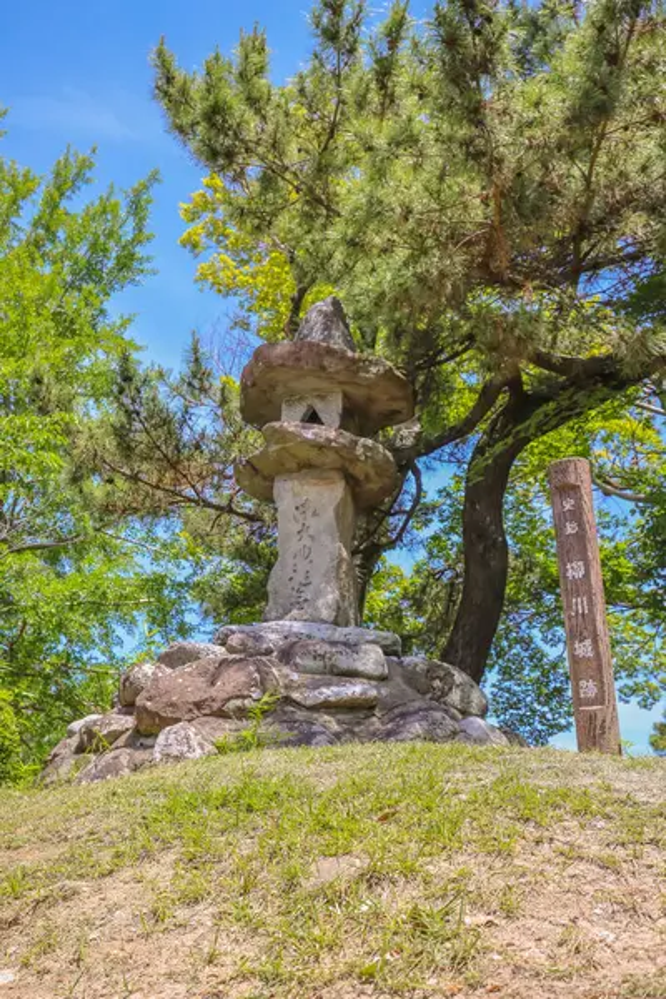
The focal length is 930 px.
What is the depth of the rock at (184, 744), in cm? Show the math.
Endpoints: (152, 751), (215, 747)
Actual size ≈ 38.0 cm
Apparent size = √((215 − 152)² + (751 − 747)²) = 63 px
Depth = focal length × actual size ÷ apparent size = 930 × 38.0 ÷ 63 = 561.0 cm
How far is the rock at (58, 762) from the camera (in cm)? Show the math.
Endpoints: (76, 734), (49, 783)
Actual size ≈ 40.8 cm
Apparent size = √((76 − 49)² + (783 − 734)²) = 56 px
Depth = focal length × actual size ÷ apparent size = 930 × 40.8 ÷ 56 = 677.6 cm
